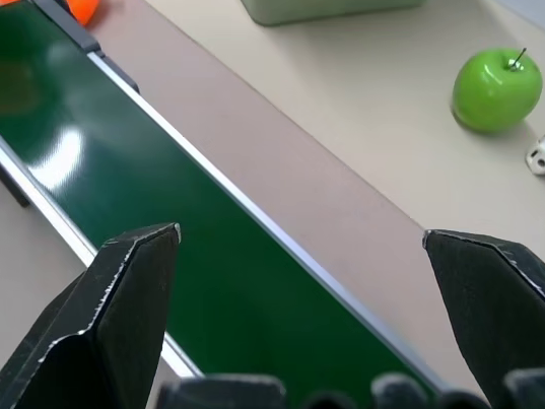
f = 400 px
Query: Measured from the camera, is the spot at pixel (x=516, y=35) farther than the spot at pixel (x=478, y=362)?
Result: yes
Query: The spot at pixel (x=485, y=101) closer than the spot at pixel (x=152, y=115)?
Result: no
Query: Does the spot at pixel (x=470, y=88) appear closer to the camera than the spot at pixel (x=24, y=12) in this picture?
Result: no
